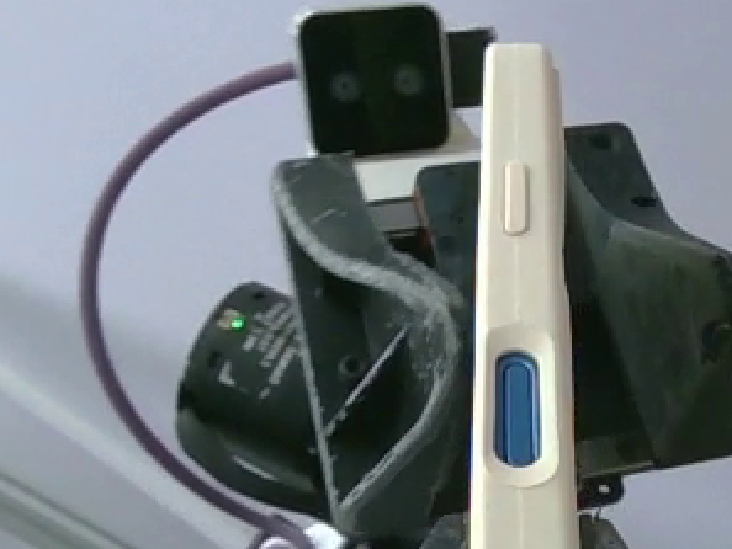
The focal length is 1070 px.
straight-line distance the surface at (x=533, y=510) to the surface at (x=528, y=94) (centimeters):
7.9
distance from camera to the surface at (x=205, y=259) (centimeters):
86.0
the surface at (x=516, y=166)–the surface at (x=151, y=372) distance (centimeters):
78.2
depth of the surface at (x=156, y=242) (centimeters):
87.0
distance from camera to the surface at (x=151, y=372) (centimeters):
90.9
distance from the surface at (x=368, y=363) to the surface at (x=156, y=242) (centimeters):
63.5
